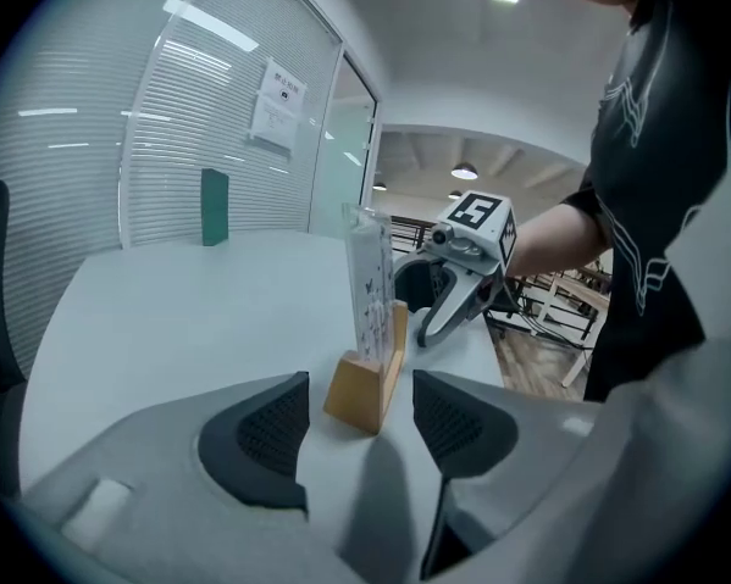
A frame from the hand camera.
The green block at (215, 209) sits 0.51 m from the camera.
The camera is separated from the surface at (493, 204) by 0.18 m.
The segment joining the surface at (533, 210) and the green block at (215, 209) has a length of 6.51 m.
A straight line from the surface at (234, 354) to the surface at (288, 149) would be 1.24 m long.
The surface at (533, 210) is at a depth of 3.80 m.
Along the camera's viewing axis, the surface at (317, 305) is 0.26 m out.
